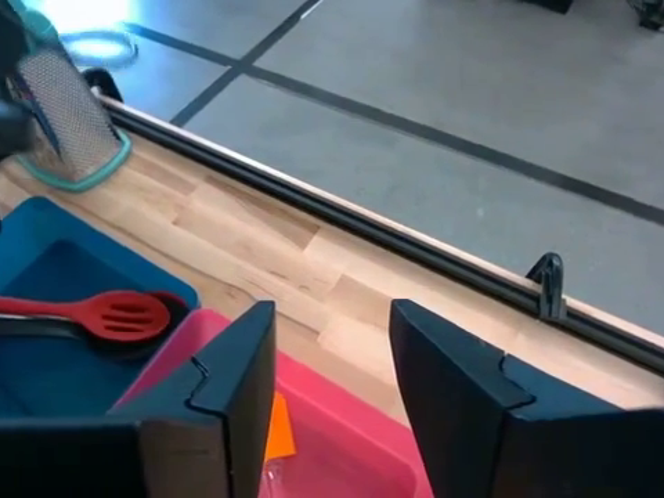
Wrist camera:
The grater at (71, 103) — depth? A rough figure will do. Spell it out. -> twenty inches
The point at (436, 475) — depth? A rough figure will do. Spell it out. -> three inches
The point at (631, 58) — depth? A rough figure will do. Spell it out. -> eighty-five inches
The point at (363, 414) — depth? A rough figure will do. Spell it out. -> sixteen inches
